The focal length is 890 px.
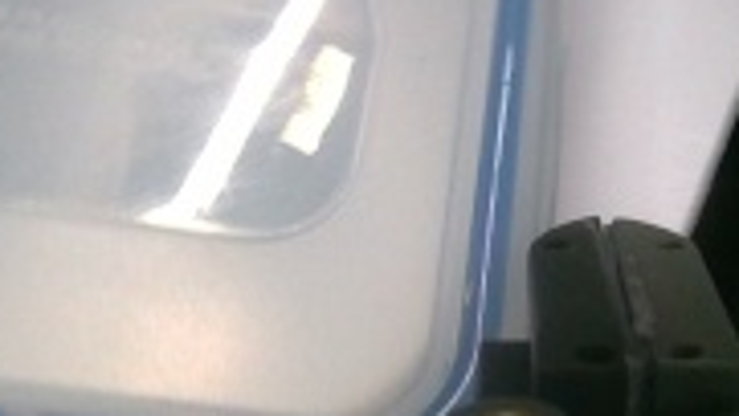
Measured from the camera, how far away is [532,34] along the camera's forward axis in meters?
0.21

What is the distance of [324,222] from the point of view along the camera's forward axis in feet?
0.61

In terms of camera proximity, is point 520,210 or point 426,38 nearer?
point 520,210

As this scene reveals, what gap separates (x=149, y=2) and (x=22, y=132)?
0.04m

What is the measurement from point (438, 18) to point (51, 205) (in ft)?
0.30

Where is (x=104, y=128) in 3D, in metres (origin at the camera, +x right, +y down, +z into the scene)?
(-0.052, -0.015, 0.198)

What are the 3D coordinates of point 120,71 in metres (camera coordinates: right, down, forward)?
(-0.051, -0.028, 0.206)

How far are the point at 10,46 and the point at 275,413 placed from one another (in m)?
0.10

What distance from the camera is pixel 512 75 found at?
20.3 centimetres

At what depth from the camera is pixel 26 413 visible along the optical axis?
16.0 centimetres

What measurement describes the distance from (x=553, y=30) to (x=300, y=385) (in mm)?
104

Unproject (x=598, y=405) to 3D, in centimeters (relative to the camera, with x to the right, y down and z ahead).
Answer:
(2.2, 1.9, 8.4)

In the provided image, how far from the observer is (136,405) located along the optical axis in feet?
0.54

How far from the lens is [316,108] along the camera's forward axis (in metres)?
0.20

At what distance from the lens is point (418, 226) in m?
0.18

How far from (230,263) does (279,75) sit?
4.7cm

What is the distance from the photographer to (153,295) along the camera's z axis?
6.98 inches

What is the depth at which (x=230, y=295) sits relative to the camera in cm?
17.7

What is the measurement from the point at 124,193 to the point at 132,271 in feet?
0.06
